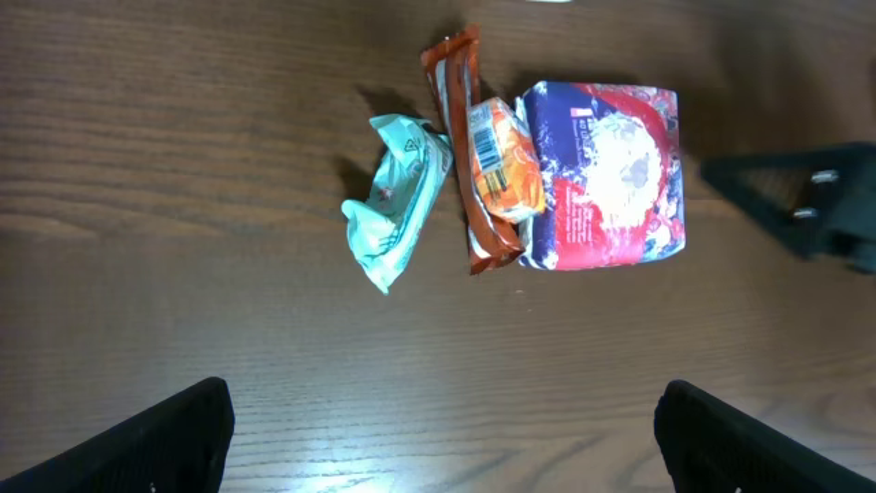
Prompt: Find the small orange packet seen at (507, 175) in the camera frame (x right, y down, z forward) and report its coordinates in inches.
Response: (1.6, -1.8, 11.0)

Prompt: The camera defines the axes x right, y down, z forward. What's the position of the teal wrapper relative to it in inches?
Response: (-1.4, -0.7, 10.9)

